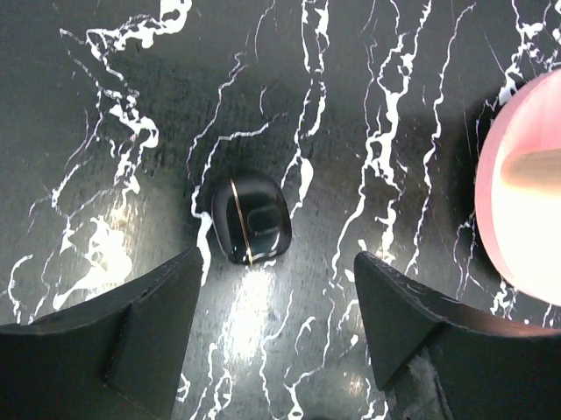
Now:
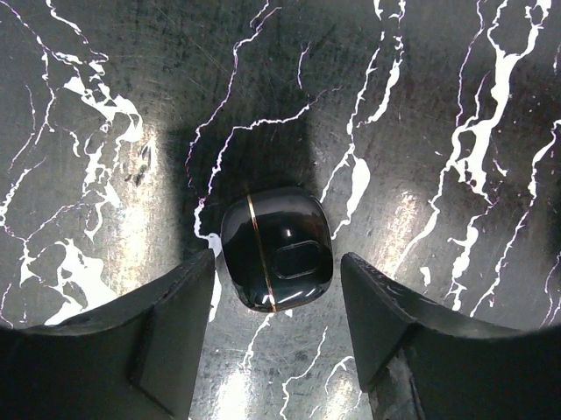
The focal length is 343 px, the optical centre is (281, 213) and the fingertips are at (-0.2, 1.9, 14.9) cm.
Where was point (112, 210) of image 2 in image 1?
[134, 195]
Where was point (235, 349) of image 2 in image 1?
[221, 309]
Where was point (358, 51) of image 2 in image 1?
[297, 90]
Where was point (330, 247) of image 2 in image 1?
[289, 220]
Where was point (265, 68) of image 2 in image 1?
[238, 100]
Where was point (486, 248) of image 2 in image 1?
[403, 225]
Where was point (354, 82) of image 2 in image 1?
[296, 109]
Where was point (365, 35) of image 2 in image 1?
[301, 81]
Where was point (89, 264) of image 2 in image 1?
[114, 236]
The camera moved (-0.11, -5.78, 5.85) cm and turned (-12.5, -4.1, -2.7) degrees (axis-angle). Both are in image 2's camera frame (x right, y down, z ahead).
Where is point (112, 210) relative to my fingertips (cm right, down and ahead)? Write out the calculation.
Match in image 1: (134, 195)
Lens distortion: small
Without the rotation = (134, 195) rotated by (12.5, 4.1, 2.7) degrees = (160, 113)
Shift in y = 113 - 210 = -97 px
Pixels from centre = 113 - 213 = -100 px
Depth = (focal length * move down - pixels from centre * move ahead) / shift = (343 * (-5.78) - (-100) * 5.85) / (-97) = (-1982.54 - (-585)) / (-97) = -1397.54 / (-97) = 14.4 cm
Right of the camera = (x - centre x) * depth / focal length = (112 - 281) * 14.4 / 343 = -7.1 cm
Down from the camera = (y - centre y) * depth / focal length = (210 - 213) * 14.4 / 343 = -0.1 cm
From the fingertips = (right, down, depth) - fingertips = (-7.1, -0.1, 14.4) - (-0.2, 1.9, 14.9) = (-6.9, -2.0, -0.5) cm
Between the fingers? no
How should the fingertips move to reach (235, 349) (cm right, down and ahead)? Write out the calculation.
Match in image 1: (221, 309)
Lens distortion: small
Without the rotation = (221, 309) rotated by (12.5, 4.1, 2.7) degrees = (245, 229)
Shift in y = 229 - 349 = -120 px
Pixels from centre = 229 - 213 = 16 px
Depth = (focal length * move down - pixels from centre * move ahead) / shift = (343 * (-5.78) - 16 * 5.85) / (-120) = (-1982.54 - 93.6) / (-120) = -2076.14 / (-120) = 17.3 cm
Right of the camera = (x - centre x) * depth / focal length = (235 - 281) * 17.3 / 343 = -2.3 cm
Down from the camera = (y - centre y) * depth / focal length = (349 - 213) * 17.3 / 343 = 6.9 cm
From the fingertips = (right, down, depth) - fingertips = (-2.3, 6.9, 17.3) - (-0.2, 1.9, 14.9) = (-2.1, 5.0, 2.4) cm
Between the fingers? no
